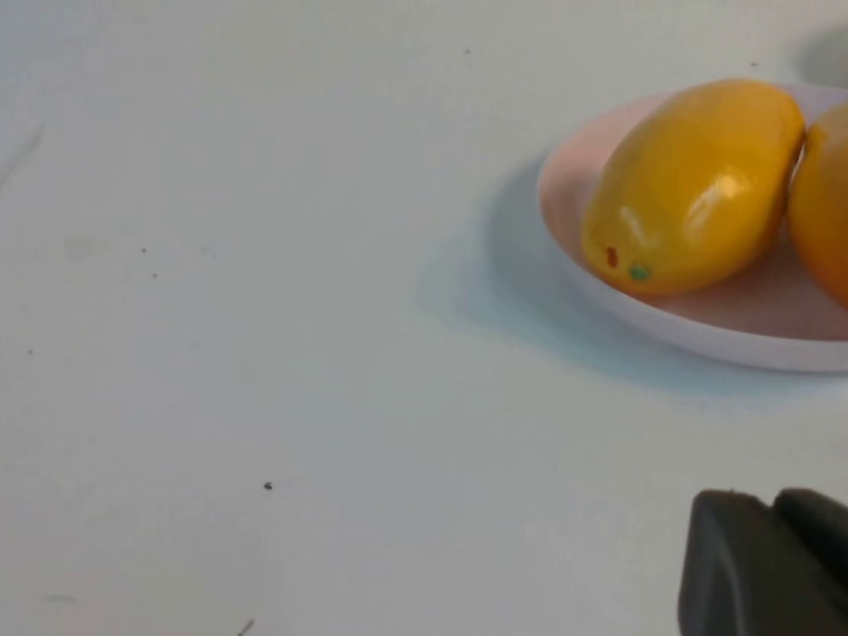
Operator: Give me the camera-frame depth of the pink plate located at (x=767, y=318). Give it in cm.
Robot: Depth: 31.9 cm.
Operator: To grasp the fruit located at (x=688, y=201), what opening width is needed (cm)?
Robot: I'd say 6.2 cm.
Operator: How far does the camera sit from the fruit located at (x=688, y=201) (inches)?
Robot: 11.7 in, roughly.
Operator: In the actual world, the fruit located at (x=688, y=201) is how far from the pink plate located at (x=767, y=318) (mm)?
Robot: I get 56 mm.
